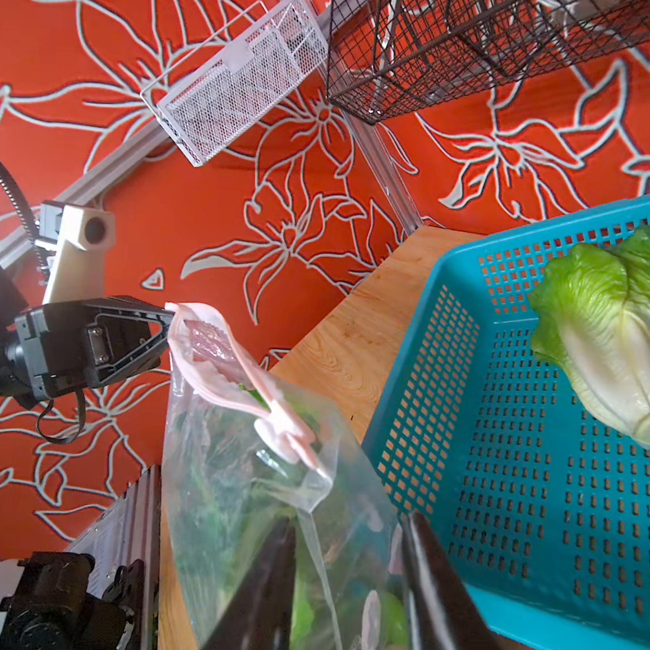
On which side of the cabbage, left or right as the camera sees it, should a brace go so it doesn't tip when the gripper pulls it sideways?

left

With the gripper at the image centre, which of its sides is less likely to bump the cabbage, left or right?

left

